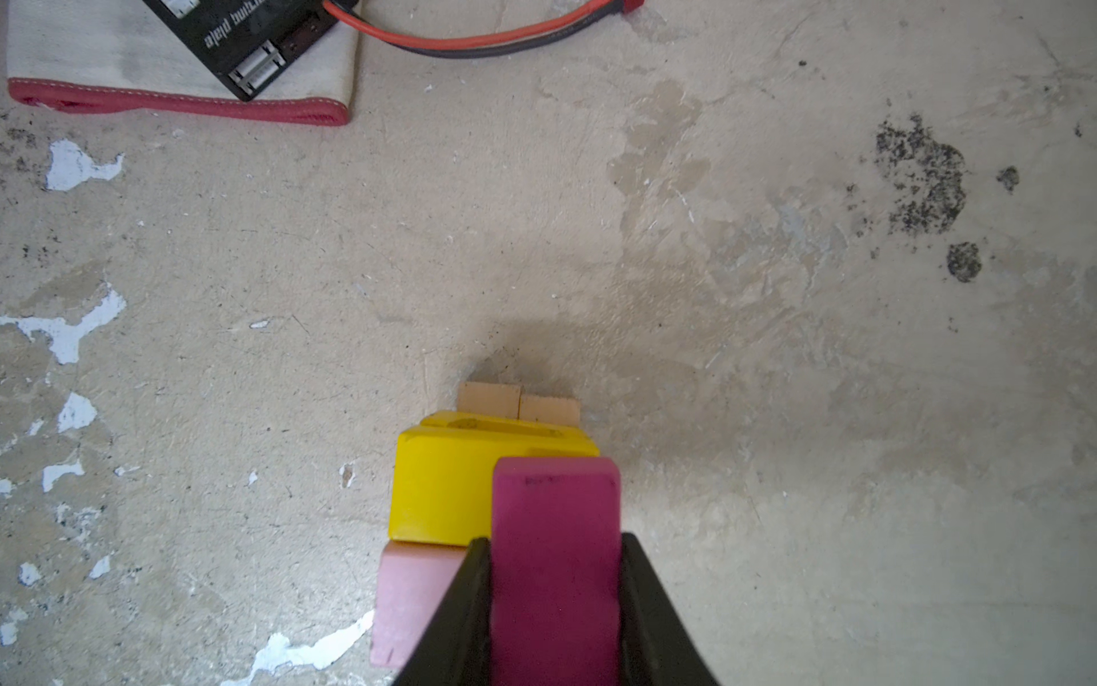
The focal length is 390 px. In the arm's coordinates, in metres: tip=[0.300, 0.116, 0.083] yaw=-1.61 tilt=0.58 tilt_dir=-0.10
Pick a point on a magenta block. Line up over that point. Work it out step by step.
Magenta block: at (555, 504)
Going straight down, the gripper lands at: (543, 562)
Error right in the picture ≈ 0.002 m
Error up in the picture ≈ 0.015 m
Picture right, in the arm's axes = (cos(yaw), sin(yaw)) = (cos(-1.61), sin(-1.61)) = (-0.039, -0.999)
Picture up, in the arm's axes = (-sin(yaw), cos(yaw)) = (0.999, -0.039)
Move = error right × picture right + error up × picture up = 0.002 × (-0.039, -0.999) + 0.015 × (0.999, -0.039) = (0.015, -0.003) m
New position = tip + move = (0.300, 0.116) + (0.015, -0.003) = (0.315, 0.113) m
Distance to move = √(0.015² + (-0.003)²) = 0.015 m
Lined up already (within 0.02 m)? 0.015 < 0.02, so yes
